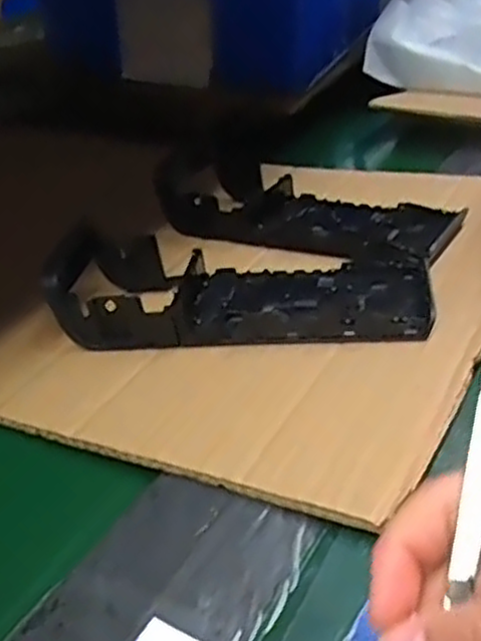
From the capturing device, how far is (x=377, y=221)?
526 mm

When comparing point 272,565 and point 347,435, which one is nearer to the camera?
point 272,565

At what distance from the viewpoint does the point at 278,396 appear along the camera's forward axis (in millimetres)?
369

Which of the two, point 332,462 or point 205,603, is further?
point 332,462

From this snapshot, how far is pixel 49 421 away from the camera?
37.6 centimetres

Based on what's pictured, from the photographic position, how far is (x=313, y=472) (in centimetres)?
32.0

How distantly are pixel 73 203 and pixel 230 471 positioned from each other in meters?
0.457

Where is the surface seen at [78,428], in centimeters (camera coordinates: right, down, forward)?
(-7.9, 5.3, 36.9)

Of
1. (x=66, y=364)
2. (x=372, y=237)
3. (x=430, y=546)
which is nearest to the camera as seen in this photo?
(x=430, y=546)

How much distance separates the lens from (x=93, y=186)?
72.2 centimetres

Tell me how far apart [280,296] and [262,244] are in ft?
0.304

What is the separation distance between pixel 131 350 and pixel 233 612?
188 millimetres

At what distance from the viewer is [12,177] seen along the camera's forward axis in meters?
0.758

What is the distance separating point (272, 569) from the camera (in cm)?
28.9

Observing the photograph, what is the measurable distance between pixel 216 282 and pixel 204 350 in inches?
2.69

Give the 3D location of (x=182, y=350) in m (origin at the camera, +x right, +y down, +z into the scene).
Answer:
(-0.032, 0.017, 0.419)

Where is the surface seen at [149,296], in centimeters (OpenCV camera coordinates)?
(-5.7, -1.5, 47.4)

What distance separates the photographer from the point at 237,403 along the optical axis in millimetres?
367

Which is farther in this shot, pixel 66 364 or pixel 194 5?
pixel 194 5

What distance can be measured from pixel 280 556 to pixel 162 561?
0.154ft

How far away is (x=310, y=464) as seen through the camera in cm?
32.5

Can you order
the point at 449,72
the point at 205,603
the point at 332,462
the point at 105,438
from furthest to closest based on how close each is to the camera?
the point at 449,72, the point at 105,438, the point at 332,462, the point at 205,603

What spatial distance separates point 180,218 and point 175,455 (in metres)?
0.259
